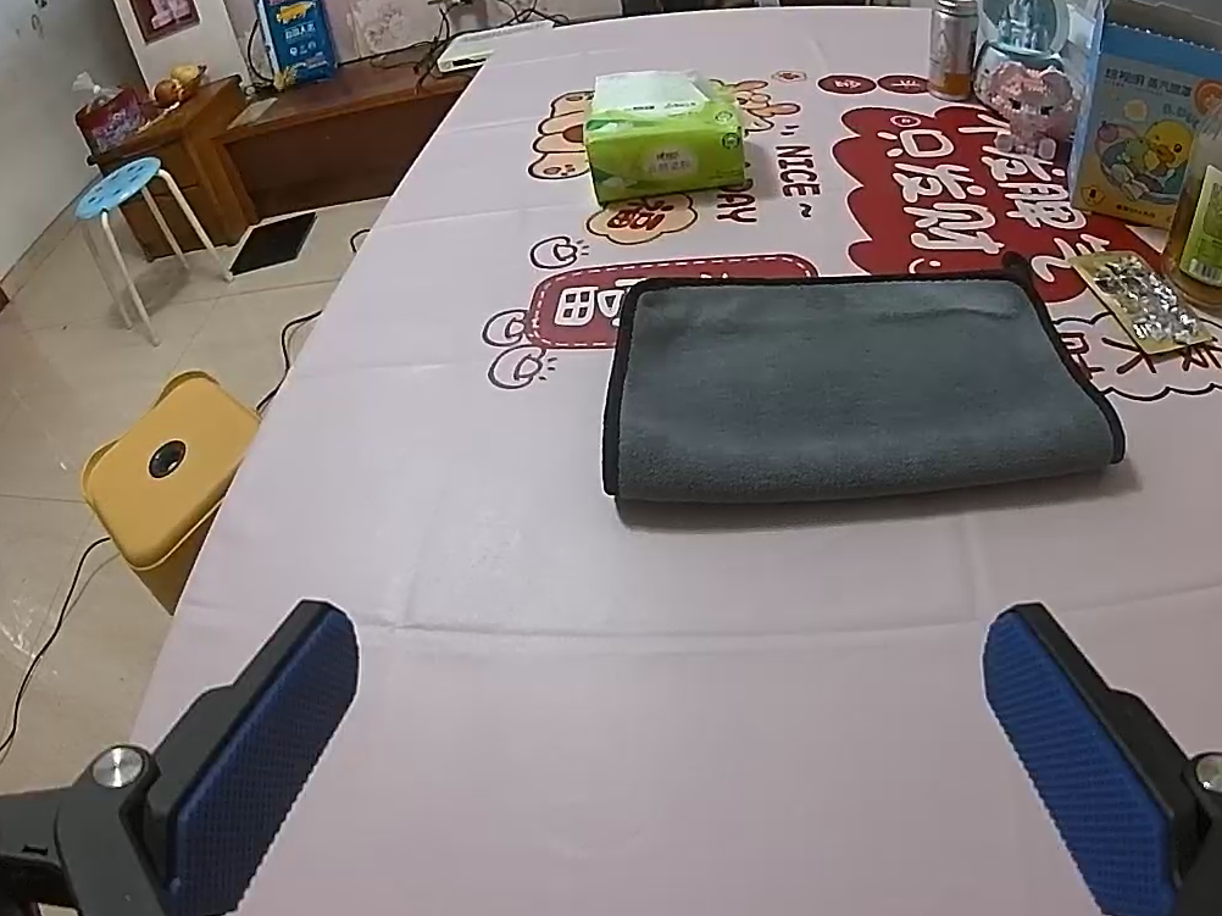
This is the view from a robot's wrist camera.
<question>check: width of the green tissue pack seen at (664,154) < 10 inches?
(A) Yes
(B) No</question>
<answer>(A) Yes</answer>
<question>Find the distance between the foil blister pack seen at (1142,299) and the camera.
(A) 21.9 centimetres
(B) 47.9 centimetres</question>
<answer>(B) 47.9 centimetres</answer>
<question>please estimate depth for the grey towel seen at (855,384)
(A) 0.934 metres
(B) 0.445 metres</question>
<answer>(B) 0.445 metres</answer>
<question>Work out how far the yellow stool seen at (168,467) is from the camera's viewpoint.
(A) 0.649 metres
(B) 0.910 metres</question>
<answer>(B) 0.910 metres</answer>
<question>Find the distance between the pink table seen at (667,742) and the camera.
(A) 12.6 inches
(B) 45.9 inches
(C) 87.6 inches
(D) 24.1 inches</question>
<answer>(A) 12.6 inches</answer>
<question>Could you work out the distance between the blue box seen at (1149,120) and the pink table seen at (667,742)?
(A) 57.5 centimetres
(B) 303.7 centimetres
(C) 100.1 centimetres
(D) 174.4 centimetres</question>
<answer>(A) 57.5 centimetres</answer>
